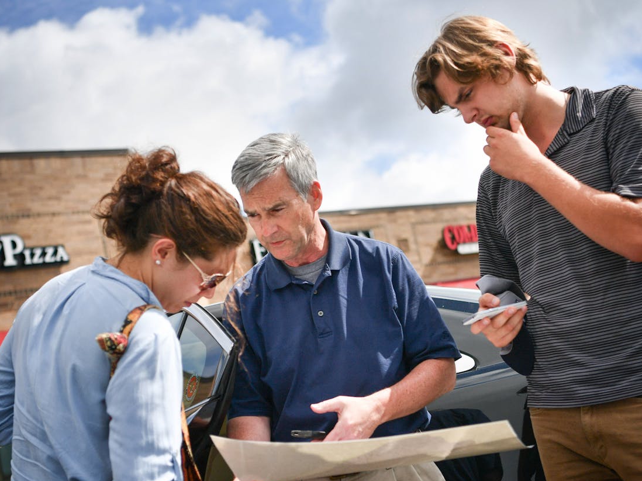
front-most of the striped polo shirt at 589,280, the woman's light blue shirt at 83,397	woman's light blue shirt
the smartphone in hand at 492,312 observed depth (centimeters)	192.0
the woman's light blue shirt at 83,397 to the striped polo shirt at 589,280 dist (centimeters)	107.4
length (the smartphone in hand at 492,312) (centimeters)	14.4
